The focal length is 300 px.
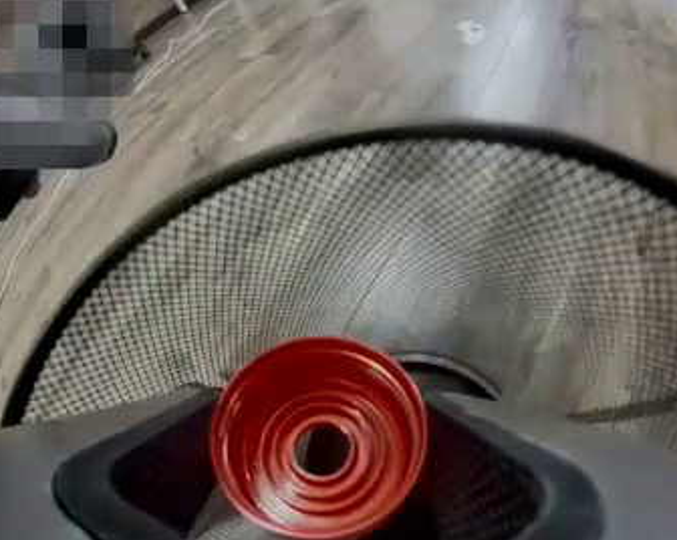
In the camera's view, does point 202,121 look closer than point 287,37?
Yes

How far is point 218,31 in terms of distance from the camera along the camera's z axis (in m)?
1.083

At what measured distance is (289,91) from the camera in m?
0.606

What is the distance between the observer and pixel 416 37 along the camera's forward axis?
583mm

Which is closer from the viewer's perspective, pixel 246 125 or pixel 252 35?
pixel 246 125

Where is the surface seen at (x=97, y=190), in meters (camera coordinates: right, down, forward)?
(-0.671, -0.214, 0.683)

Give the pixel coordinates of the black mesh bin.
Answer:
[573,264]

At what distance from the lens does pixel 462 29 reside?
555 millimetres

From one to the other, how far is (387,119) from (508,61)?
0.936 feet

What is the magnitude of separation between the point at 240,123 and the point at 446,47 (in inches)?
18.80

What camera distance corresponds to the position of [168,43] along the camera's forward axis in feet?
4.247

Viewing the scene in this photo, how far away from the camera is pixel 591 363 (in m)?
0.247

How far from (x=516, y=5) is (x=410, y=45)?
1.175ft

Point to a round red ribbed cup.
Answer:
(321, 436)

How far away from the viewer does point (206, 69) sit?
854 mm

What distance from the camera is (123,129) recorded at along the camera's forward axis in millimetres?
831

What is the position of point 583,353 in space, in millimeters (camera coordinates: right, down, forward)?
(241, 86, 253)

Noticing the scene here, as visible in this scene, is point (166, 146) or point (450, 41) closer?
point (450, 41)

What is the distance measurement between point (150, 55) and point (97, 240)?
1.481 meters
